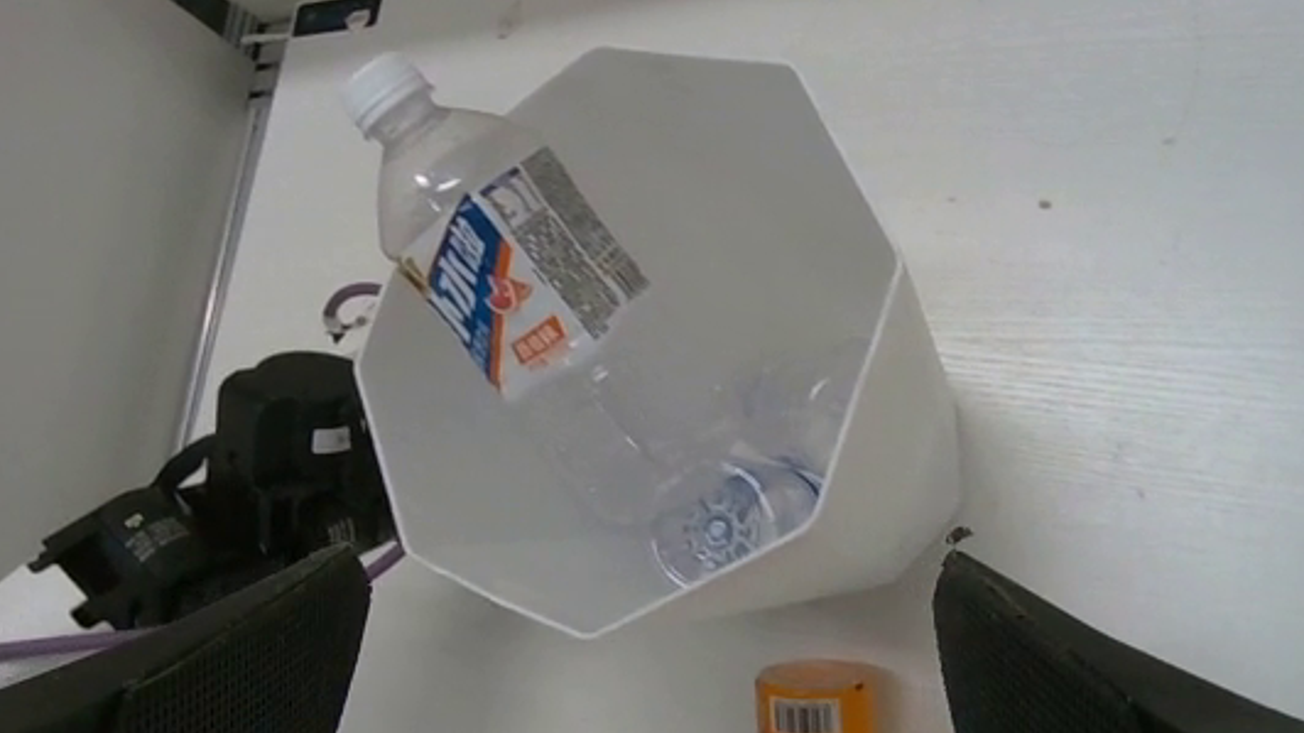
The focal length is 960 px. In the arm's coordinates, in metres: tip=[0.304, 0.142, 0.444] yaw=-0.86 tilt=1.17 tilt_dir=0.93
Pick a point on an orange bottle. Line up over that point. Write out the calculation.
Orange bottle: at (815, 702)
Going straight down, the gripper lands at: (1029, 654)
Gap right in the image ≈ -0.099 m
Gap up in the image ≈ -0.026 m
Image right, in the arm's axes = (cos(yaw), sin(yaw)) = (cos(-0.86), sin(-0.86)) = (0.652, -0.758)
Image up, in the arm's axes = (-sin(yaw), cos(yaw)) = (0.758, 0.652)
Move = gap right · image right + gap up · image up = -0.099 · (0.652, -0.758) + (-0.026) · (0.758, 0.652) = (-0.084, 0.058) m
New position = tip + move = (0.304, 0.142) + (-0.084, 0.058) = (0.220, 0.200) m
Length of the move = √((-0.084)² + 0.058²) = 0.102 m
Lined up to begin with (within 0.02 m)? 0.102 ≥ 0.02, so no
